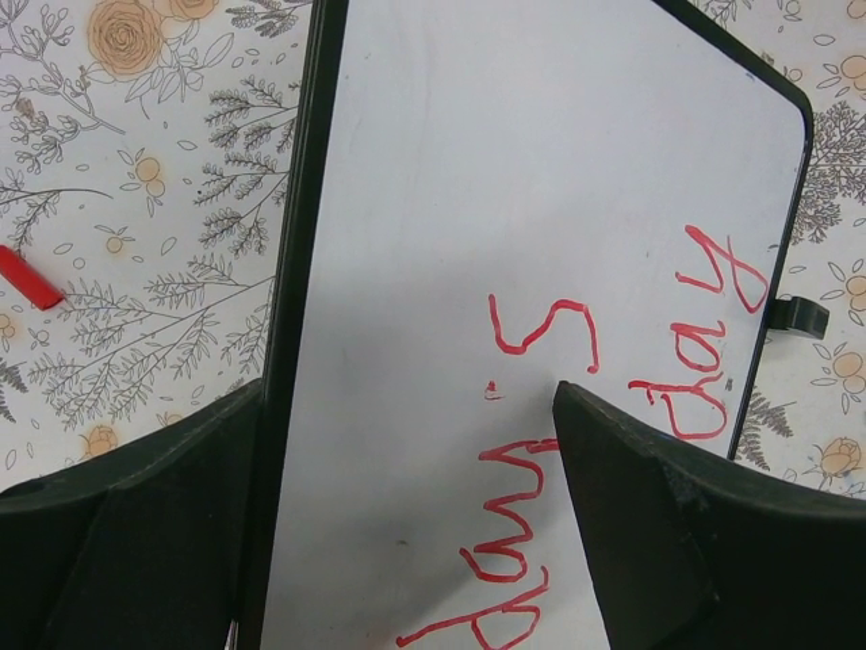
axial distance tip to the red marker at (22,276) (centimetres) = 11
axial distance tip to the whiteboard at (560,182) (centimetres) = 4
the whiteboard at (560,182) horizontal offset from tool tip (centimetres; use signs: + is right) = 4
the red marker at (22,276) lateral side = left
